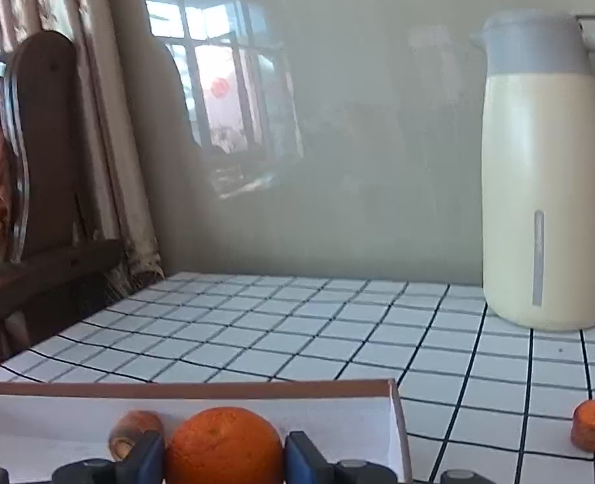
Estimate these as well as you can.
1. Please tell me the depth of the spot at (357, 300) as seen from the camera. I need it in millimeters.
506
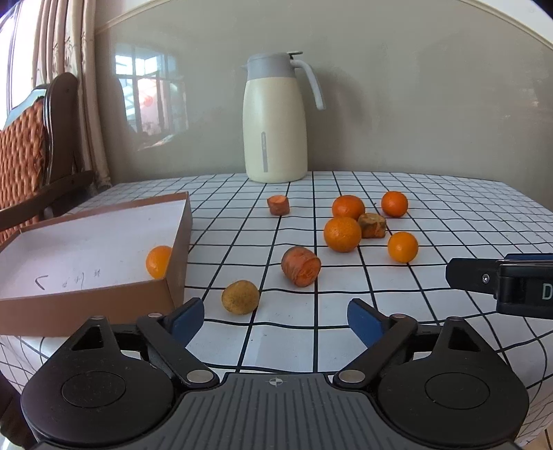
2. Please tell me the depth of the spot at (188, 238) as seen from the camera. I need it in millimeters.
295
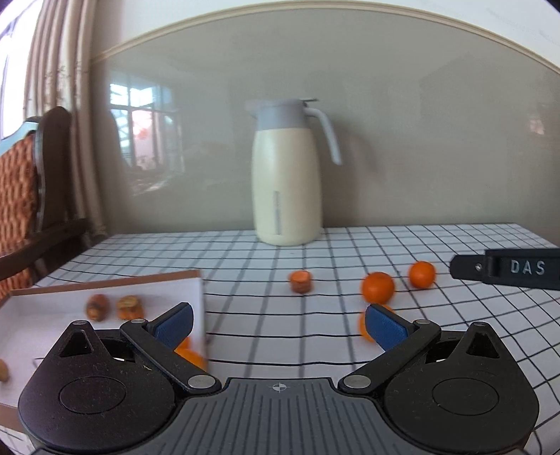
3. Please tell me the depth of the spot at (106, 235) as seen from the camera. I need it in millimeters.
663
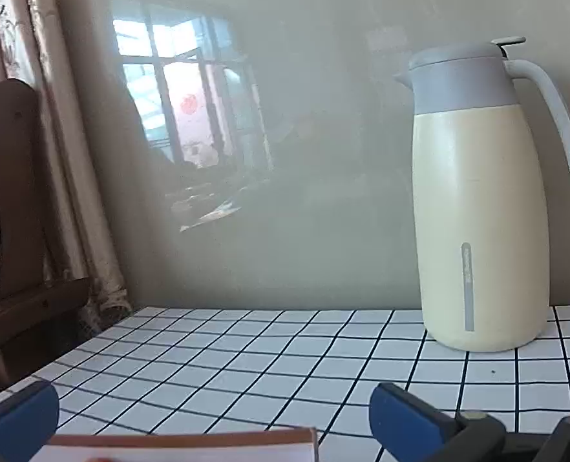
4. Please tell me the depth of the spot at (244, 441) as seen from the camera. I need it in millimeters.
273
